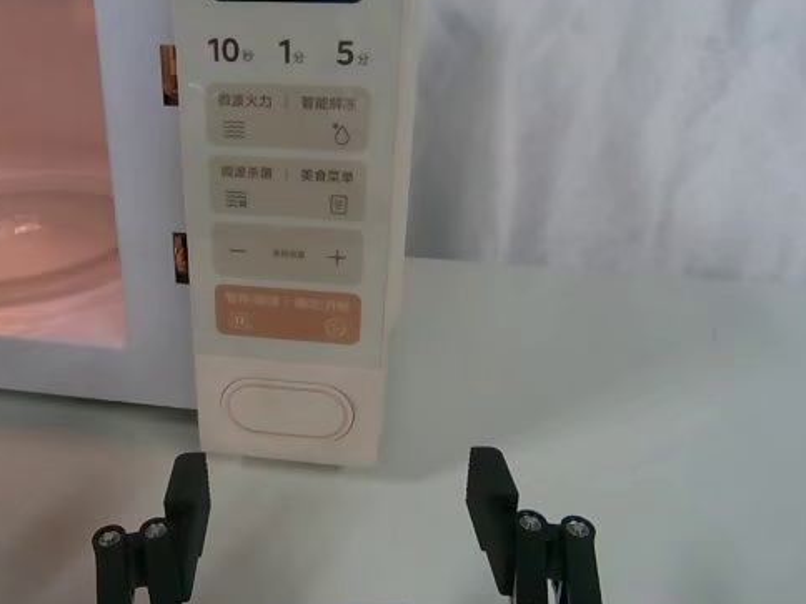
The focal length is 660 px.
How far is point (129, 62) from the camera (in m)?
0.235
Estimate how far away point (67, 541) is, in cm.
26.5
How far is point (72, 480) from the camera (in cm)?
29.6
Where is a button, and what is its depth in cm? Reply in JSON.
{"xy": [272, 406], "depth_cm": 28.3}
